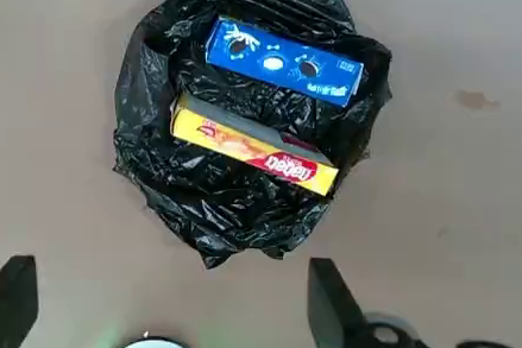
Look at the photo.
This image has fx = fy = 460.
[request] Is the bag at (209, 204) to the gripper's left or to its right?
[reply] right
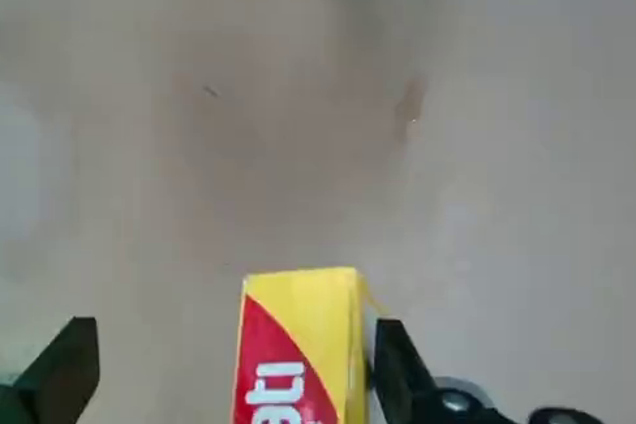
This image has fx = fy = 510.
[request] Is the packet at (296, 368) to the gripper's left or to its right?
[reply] right
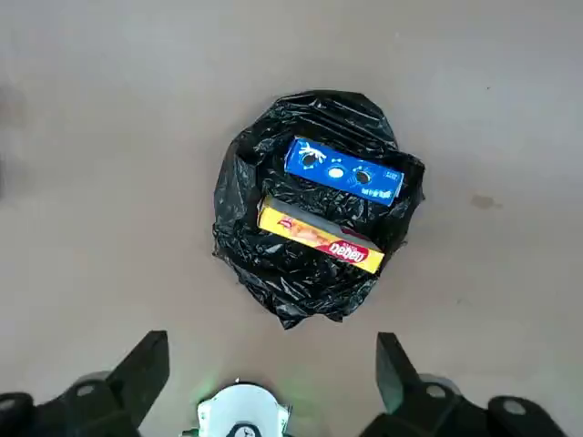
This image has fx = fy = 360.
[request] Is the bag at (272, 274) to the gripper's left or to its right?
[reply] left
